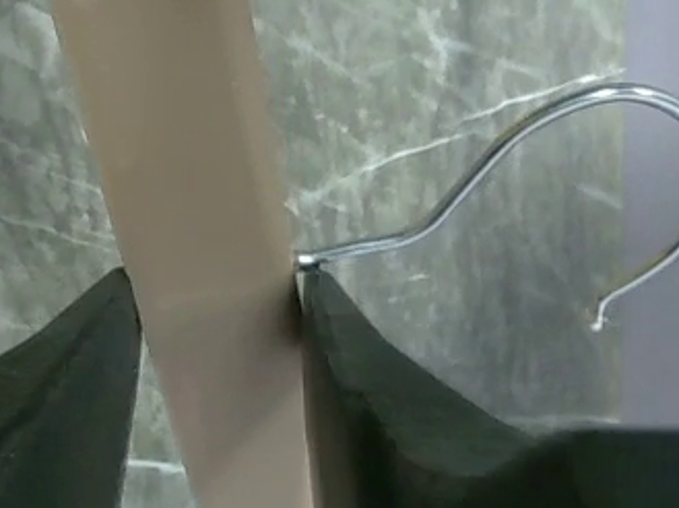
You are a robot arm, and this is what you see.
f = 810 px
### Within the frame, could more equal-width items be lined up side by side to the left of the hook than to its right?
yes

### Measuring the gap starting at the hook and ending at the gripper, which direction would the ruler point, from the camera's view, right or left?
left

